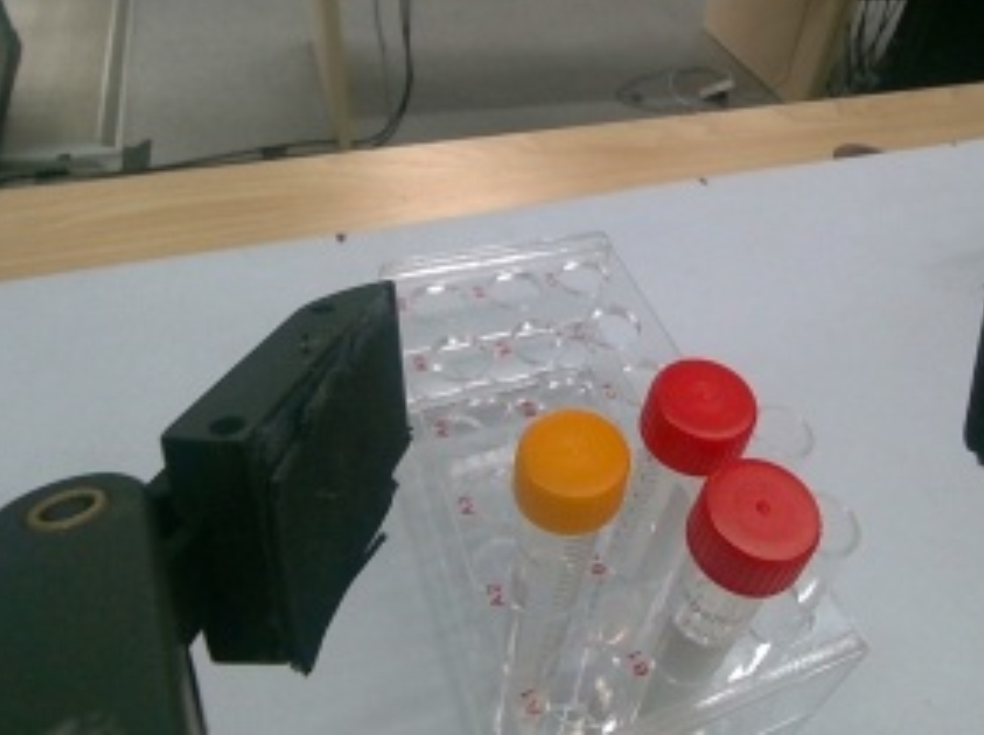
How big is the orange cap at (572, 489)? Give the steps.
Physical size ≈ 2.2 cm
Edge pixels: (572, 411), (572, 533)
Size in the image = 533 − 411 = 122 px
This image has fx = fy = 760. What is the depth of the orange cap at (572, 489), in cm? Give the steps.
Distance from the camera = focal length × physical size ÷ size in the image = 760 × 2.2 ÷ 122 = 13.7 cm
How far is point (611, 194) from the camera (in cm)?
41.2
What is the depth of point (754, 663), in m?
0.163
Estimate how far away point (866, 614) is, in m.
0.253
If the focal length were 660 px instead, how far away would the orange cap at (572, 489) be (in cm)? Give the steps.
Distance from the camera = focal length × physical size ÷ size in the image = 660 × 2.2 ÷ 122 = 11.9 cm
